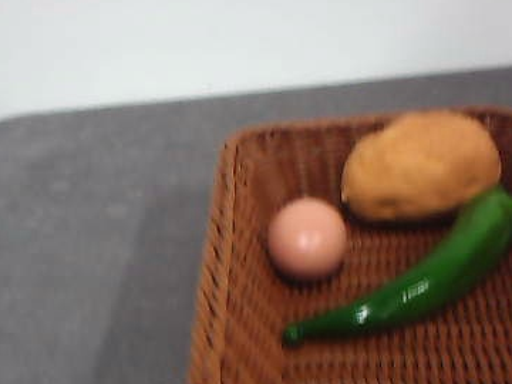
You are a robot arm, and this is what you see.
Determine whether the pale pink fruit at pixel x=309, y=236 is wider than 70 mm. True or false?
false
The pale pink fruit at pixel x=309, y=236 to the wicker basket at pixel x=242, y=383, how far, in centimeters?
11.5 cm
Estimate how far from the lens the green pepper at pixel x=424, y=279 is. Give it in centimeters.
31.0 cm
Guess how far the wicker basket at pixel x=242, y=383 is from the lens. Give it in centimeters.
25.1 cm
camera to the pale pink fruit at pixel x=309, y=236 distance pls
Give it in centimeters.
33.9 cm
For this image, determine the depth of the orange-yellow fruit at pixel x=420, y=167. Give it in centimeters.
36.1 cm
